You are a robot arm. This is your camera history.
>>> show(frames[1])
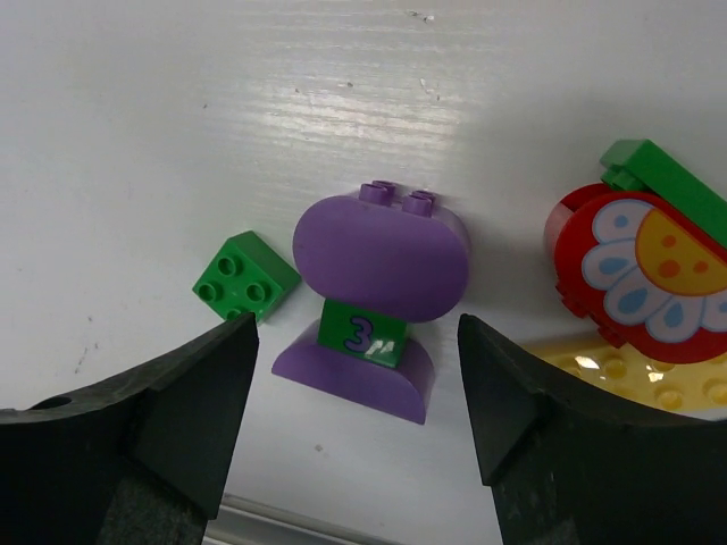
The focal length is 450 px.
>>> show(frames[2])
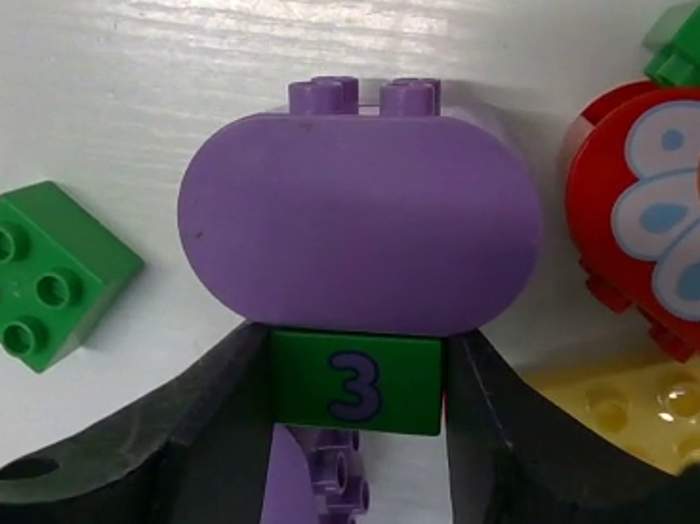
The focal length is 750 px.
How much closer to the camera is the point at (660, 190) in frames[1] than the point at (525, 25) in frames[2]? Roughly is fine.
27 millimeters

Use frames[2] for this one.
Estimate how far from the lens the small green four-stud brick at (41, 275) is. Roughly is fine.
170 millimeters

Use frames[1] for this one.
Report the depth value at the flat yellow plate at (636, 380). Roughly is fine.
165 millimeters

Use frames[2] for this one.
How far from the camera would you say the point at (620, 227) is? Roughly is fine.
132 millimeters

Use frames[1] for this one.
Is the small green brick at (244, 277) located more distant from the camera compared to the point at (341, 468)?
nope

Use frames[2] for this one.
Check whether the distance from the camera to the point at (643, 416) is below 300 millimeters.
yep

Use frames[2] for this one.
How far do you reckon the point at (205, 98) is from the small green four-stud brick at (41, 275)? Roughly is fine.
54 millimeters

